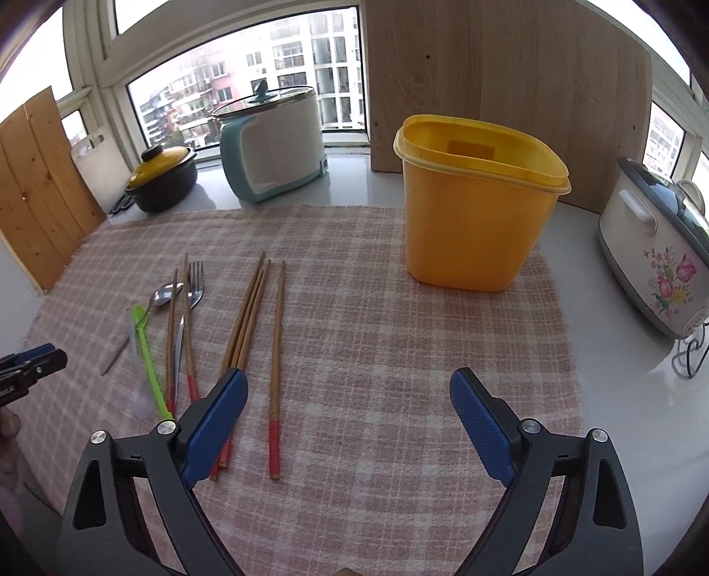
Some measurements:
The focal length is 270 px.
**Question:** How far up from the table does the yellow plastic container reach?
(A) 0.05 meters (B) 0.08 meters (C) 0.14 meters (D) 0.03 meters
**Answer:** C

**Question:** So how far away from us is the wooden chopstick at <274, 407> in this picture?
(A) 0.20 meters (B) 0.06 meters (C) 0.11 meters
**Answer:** A

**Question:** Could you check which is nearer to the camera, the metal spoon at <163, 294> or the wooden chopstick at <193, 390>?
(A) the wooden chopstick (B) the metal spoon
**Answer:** A

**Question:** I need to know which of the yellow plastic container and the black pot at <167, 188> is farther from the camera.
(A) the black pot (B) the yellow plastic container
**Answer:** A

